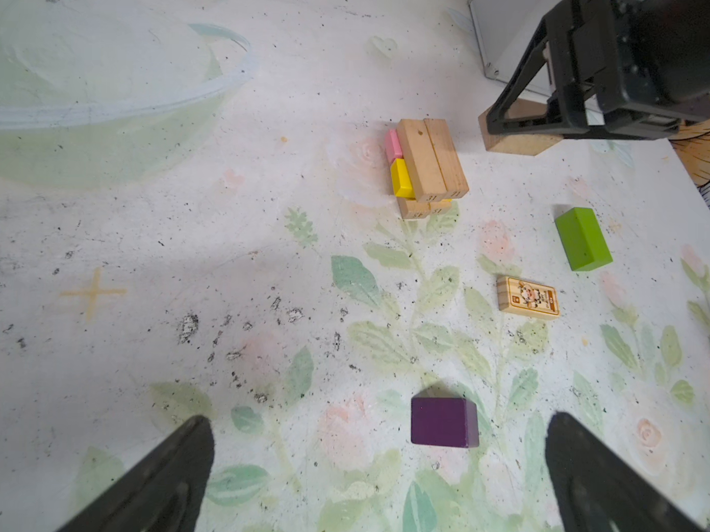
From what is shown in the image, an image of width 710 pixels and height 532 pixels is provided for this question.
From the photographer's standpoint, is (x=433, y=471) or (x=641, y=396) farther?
(x=641, y=396)

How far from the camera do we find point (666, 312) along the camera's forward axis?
38.8 cm

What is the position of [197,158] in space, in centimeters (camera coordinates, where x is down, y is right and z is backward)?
(-8.2, -12.6, -28.5)

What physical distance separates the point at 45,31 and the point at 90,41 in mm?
30

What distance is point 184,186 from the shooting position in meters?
0.275

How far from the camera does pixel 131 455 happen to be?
8.46 inches

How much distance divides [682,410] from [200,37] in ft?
1.961

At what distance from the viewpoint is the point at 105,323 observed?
9.13 inches

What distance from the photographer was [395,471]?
250 mm

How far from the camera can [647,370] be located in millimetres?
348

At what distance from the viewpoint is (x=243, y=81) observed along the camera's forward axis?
1.060 feet

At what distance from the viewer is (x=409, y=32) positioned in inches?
16.72

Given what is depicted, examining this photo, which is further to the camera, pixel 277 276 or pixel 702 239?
pixel 702 239

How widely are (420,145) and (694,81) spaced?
185 mm

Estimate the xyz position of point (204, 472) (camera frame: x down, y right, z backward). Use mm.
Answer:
(51, -39, -99)

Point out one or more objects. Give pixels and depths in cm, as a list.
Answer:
- purple block (444, 421): 25.1 cm

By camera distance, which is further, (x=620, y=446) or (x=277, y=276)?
(x=620, y=446)

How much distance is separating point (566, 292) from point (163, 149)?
399 millimetres
